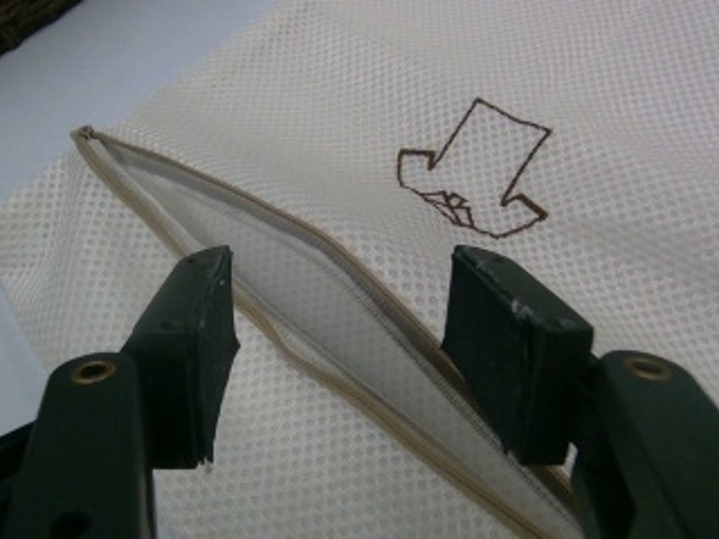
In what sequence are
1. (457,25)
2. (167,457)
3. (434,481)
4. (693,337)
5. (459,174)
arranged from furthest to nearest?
(457,25) → (459,174) → (693,337) → (434,481) → (167,457)

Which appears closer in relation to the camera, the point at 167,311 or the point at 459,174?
the point at 167,311

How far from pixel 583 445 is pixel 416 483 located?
0.07 metres

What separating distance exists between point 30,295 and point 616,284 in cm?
21.1

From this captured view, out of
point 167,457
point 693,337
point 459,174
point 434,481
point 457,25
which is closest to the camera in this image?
point 167,457

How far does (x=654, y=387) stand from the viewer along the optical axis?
0.230 feet

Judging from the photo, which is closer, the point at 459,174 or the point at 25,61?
the point at 459,174

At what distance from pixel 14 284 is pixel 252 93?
129 millimetres

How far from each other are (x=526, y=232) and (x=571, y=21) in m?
0.12

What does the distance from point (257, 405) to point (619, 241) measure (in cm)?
13.7

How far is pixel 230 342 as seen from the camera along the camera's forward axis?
3.93 inches

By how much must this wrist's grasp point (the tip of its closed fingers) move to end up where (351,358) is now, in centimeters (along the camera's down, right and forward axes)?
(2.0, -0.1, 4.3)

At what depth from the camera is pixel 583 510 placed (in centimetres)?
7.4

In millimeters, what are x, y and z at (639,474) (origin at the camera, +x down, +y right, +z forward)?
(24, 33, 60)

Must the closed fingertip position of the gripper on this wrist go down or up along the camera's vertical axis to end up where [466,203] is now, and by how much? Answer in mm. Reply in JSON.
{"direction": "up", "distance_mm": 34}

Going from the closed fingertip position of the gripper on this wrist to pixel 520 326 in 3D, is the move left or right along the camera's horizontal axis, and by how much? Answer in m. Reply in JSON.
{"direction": "right", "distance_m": 0.028}

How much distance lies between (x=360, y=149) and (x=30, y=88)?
0.18 metres

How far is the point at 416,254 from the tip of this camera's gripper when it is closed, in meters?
0.05

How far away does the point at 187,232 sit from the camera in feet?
0.56

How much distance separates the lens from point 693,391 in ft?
0.23

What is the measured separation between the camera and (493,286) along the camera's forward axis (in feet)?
0.30

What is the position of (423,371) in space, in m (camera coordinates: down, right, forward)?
(0.029, 0.018, 0.140)

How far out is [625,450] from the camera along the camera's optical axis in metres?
0.06

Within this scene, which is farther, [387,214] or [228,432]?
[387,214]

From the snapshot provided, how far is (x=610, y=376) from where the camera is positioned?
0.07 meters

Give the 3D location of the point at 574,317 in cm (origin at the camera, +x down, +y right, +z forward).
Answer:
(0.8, 3.4, 8.0)

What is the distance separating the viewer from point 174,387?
71 millimetres
